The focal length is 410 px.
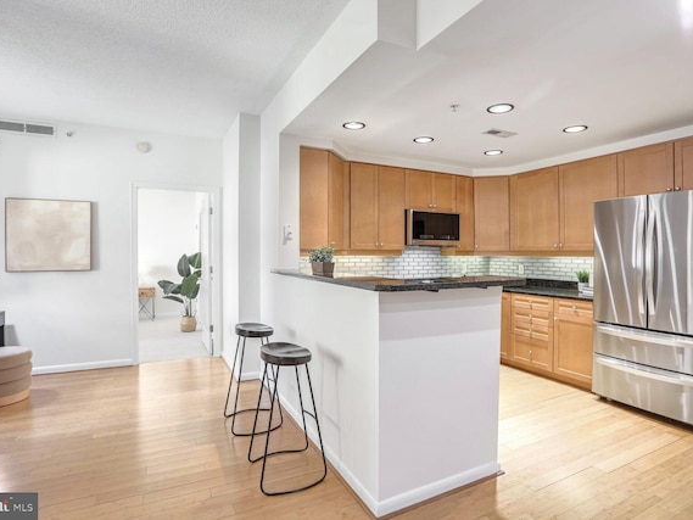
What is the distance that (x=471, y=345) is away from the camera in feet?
7.57

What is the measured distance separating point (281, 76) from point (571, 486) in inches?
133

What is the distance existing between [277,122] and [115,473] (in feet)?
9.33

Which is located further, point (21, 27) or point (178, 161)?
point (178, 161)

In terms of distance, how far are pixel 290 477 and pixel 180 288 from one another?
4809 mm

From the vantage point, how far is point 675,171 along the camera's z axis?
3501mm

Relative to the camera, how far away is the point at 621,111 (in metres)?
3.10

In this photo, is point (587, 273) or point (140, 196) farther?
point (140, 196)

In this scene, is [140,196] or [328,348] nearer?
[328,348]

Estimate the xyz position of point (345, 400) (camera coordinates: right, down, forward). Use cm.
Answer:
(-1, 80, 234)

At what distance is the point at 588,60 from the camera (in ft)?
7.40

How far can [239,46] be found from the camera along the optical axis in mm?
2739

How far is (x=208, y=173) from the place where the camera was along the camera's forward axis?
4.93 metres

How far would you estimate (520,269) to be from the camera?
5.35 m

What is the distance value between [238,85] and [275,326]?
2083mm

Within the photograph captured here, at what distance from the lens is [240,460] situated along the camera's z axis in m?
2.53

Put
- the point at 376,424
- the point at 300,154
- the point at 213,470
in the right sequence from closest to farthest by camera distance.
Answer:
the point at 376,424 < the point at 213,470 < the point at 300,154

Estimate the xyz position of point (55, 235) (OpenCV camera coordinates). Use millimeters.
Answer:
(-3047, -255, 4259)

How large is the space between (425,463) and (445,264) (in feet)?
11.6

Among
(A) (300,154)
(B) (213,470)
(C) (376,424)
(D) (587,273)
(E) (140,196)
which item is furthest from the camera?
(E) (140,196)

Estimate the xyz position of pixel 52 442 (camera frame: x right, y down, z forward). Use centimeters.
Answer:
(-198, 123, 275)

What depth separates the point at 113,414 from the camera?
3.24 meters

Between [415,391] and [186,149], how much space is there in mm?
4050
